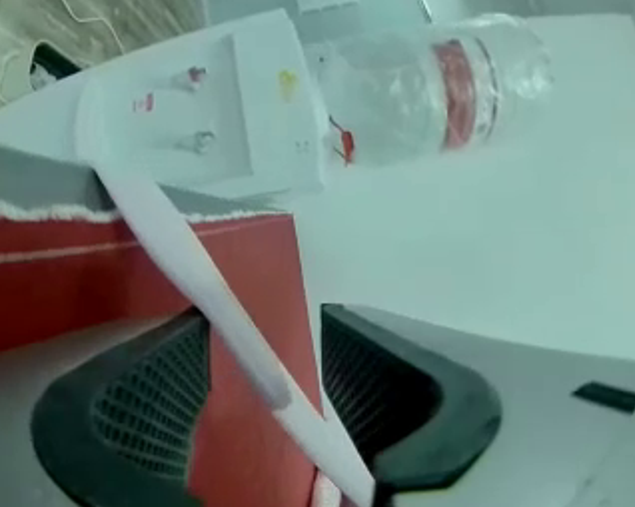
Comparing the spot at pixel x=288, y=238 with the spot at pixel x=56, y=238, the nearer to the camera is the spot at pixel x=56, y=238.
From the camera's viewpoint, the farther of the spot at pixel x=134, y=86 and the spot at pixel x=436, y=228 is the spot at pixel x=436, y=228.
From the camera's viewpoint, the farther of the spot at pixel x=4, y=120 and the spot at pixel x=262, y=264 is the spot at pixel x=4, y=120.
The distance of the spot at pixel x=232, y=82 from the spot at pixel x=134, y=86 is about 19 centimeters.
